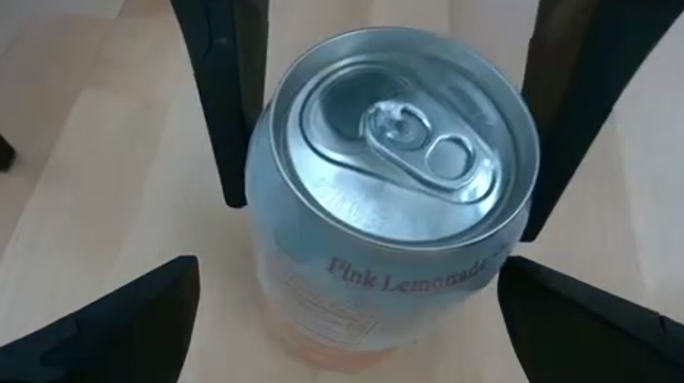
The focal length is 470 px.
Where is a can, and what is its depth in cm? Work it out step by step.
Pixel: (391, 171)
Endpoints: (292, 66), (460, 298)
Apparent size = √((460 − 292)² + (298 − 66)²) = 286 px
Actual size ≈ 6.2 cm
Distance = focal length × actual size / apparent size = 470 × 6.2 / 286 = 10.2 cm
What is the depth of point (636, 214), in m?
0.231
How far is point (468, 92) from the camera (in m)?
0.106
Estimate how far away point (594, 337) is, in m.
0.074
